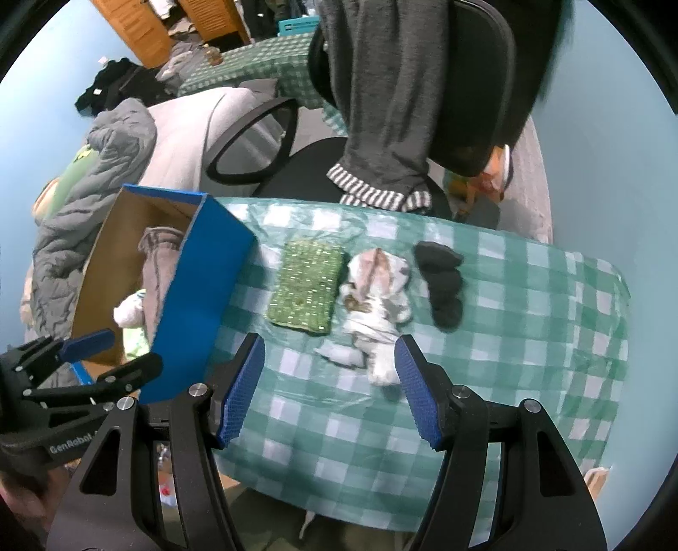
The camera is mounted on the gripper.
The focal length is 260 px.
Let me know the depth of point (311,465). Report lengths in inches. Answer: 9.6
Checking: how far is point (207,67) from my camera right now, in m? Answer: 1.264
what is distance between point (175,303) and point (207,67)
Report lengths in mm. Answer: 1951
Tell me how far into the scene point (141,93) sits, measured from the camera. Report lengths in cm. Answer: 111.1
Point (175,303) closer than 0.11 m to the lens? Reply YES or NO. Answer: NO
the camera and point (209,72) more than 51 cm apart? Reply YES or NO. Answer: YES
